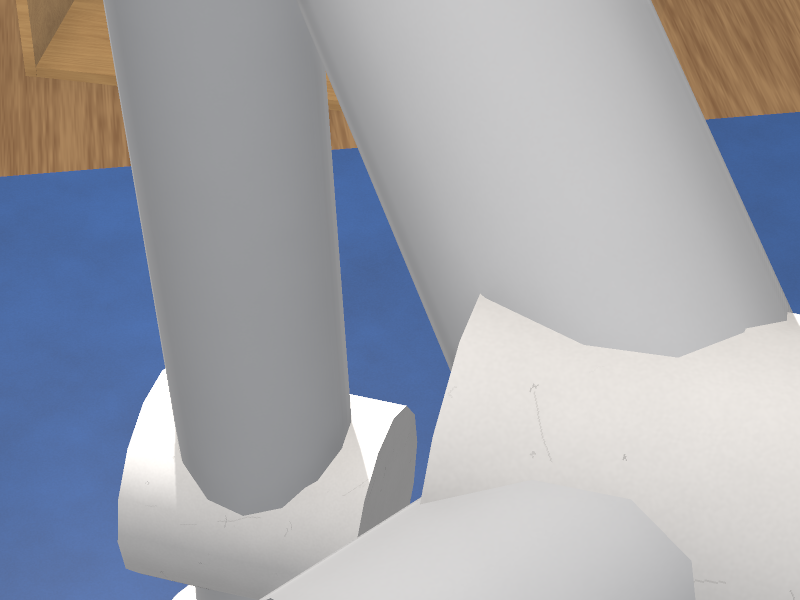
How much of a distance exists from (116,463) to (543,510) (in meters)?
0.547

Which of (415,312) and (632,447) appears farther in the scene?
(415,312)

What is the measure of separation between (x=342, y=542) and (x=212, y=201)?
0.134 m

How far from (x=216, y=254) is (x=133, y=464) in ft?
0.369

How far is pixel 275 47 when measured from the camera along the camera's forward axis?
1.659 feet

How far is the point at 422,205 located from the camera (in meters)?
0.328

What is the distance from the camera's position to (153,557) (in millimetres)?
647

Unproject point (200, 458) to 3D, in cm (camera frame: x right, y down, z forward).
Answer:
(-5.8, 4.6, 61.9)

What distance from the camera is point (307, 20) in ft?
1.147

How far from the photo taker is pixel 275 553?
0.631 meters

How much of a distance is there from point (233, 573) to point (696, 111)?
0.340m

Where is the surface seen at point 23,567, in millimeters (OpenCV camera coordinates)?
(-140, 99, 785)

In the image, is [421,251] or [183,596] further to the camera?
[183,596]

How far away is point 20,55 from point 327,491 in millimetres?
1895

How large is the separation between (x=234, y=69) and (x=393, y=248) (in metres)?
0.430

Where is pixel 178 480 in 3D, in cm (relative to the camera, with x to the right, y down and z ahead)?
(-6.6, 5.4, 63.5)

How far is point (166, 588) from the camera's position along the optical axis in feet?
2.551

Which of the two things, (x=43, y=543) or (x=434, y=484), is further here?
(x=43, y=543)

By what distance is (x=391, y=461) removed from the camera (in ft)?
2.128

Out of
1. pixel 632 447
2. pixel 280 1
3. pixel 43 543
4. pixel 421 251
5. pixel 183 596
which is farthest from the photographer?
pixel 43 543

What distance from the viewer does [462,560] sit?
0.291 m

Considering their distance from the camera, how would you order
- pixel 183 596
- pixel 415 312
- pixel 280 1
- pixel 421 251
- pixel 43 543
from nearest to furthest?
pixel 421 251, pixel 280 1, pixel 183 596, pixel 43 543, pixel 415 312

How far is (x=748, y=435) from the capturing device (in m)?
0.300
